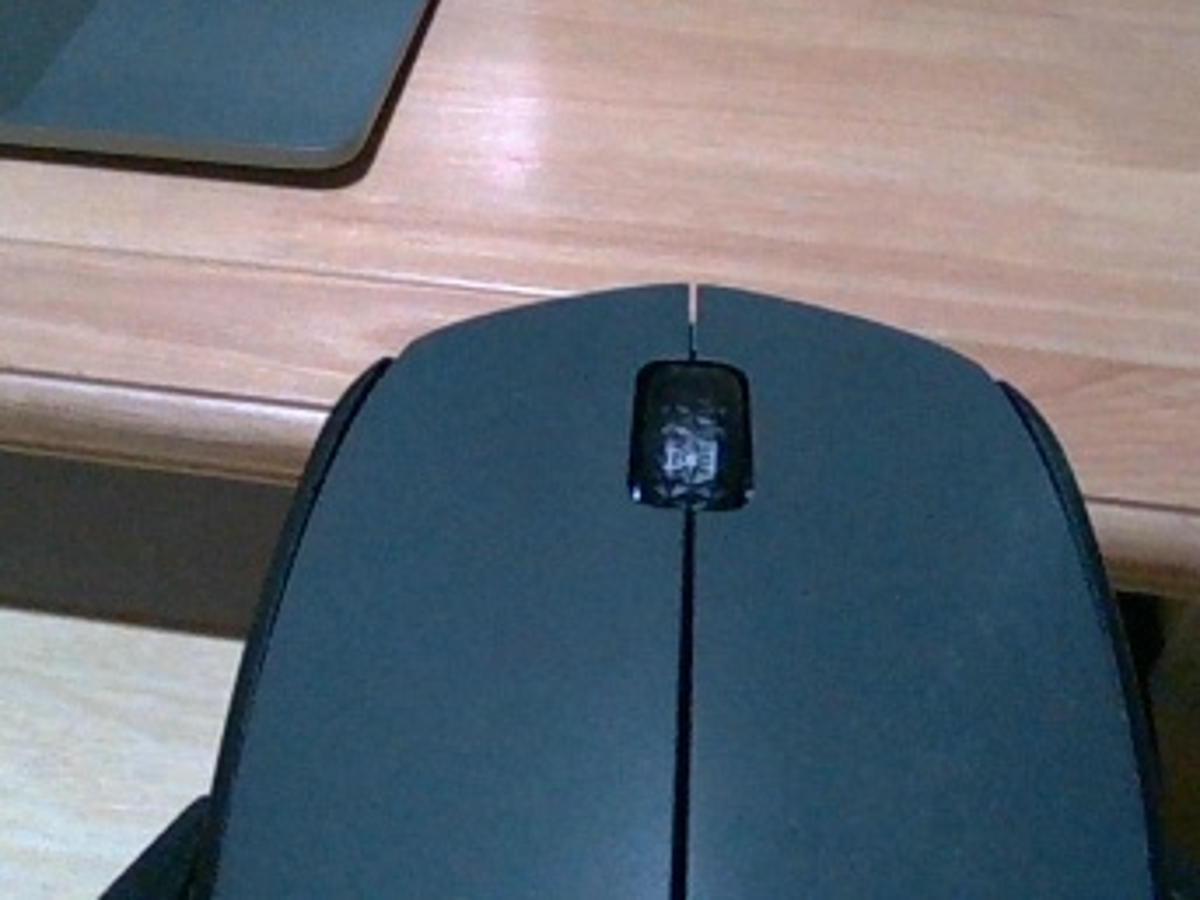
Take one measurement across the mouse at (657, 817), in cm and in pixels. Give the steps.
Actual size ≈ 5.5 cm
Opposite edges: (215, 817), (1152, 817)
Apparent size = 1152 - 215 = 937 px
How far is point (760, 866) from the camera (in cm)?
7.7
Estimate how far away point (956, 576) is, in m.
0.089
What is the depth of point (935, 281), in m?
0.297
